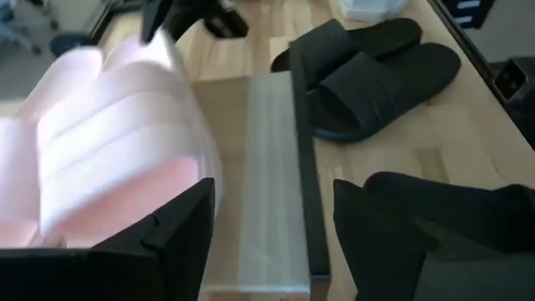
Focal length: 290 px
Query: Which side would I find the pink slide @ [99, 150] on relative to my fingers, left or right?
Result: Left
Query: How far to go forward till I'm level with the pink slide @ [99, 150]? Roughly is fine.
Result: 9 centimeters
